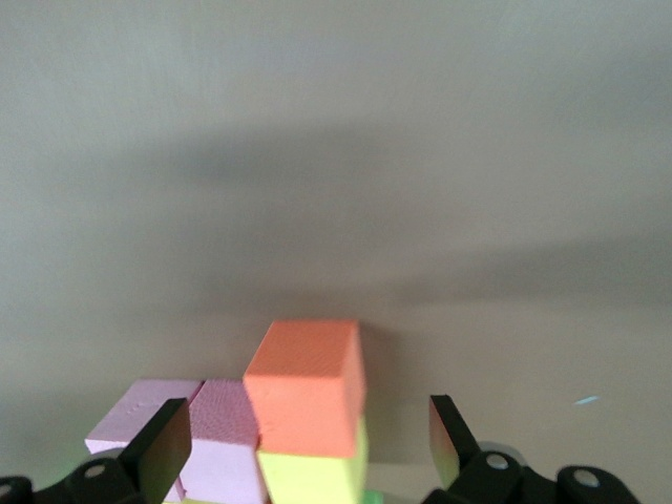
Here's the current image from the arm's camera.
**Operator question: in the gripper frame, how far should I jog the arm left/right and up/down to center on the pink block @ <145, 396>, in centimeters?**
left: 14.2 centimetres and down: 7.2 centimetres

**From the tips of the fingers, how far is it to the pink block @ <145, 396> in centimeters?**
22.0 centimetres

